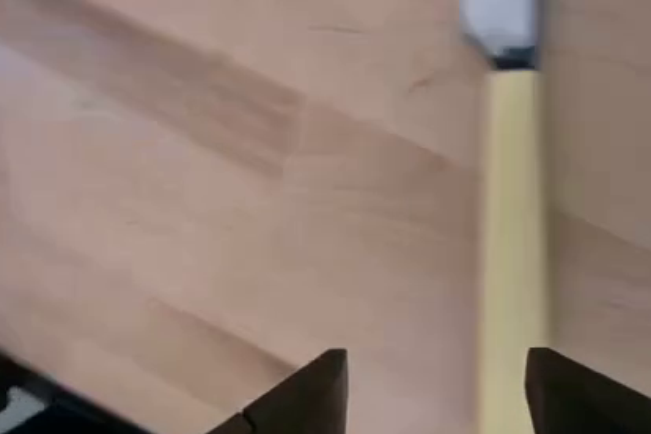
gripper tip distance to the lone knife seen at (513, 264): 4 cm
